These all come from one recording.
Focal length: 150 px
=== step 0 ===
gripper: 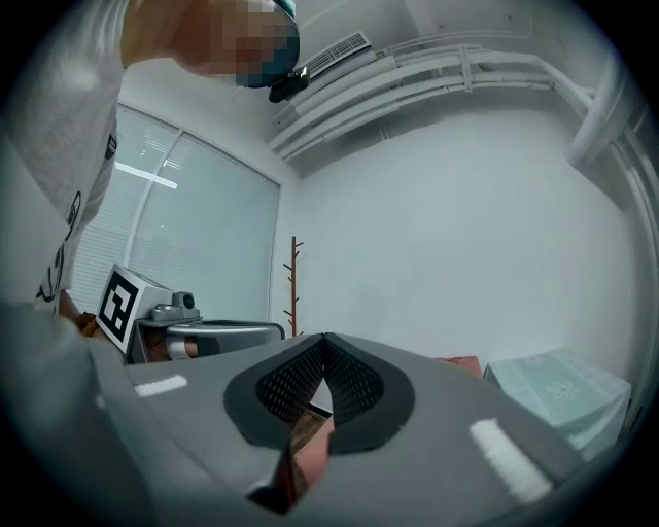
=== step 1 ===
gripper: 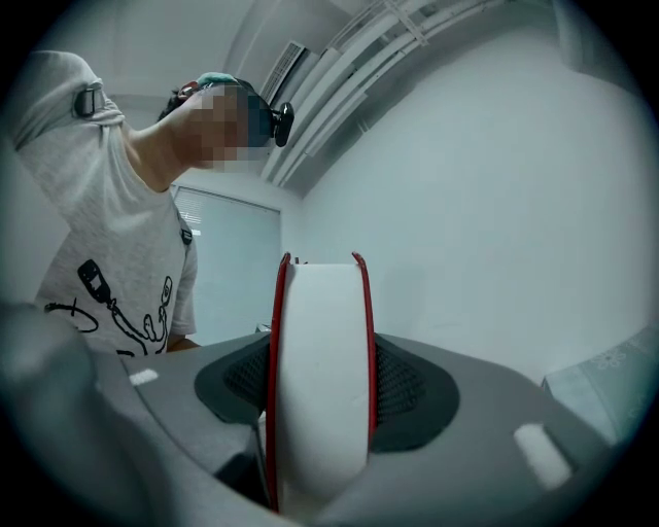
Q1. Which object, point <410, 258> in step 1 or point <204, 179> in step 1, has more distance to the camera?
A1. Point <204, 179> in step 1.

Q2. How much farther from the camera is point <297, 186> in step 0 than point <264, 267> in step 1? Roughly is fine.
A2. 0.5m.

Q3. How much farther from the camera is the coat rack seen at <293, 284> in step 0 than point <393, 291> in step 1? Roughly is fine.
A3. 0.5m.

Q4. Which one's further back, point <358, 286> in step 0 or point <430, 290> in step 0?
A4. Point <358, 286> in step 0.

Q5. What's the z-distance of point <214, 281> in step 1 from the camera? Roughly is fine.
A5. 1.1m.

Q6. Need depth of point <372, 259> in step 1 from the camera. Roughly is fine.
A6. 1.1m.

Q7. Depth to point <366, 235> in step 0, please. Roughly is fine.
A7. 1.3m.

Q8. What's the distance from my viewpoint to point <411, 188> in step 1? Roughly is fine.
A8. 0.9m.

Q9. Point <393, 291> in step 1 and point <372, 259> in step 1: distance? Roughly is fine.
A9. 0.3m.

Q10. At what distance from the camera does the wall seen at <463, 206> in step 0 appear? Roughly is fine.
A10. 0.9m.

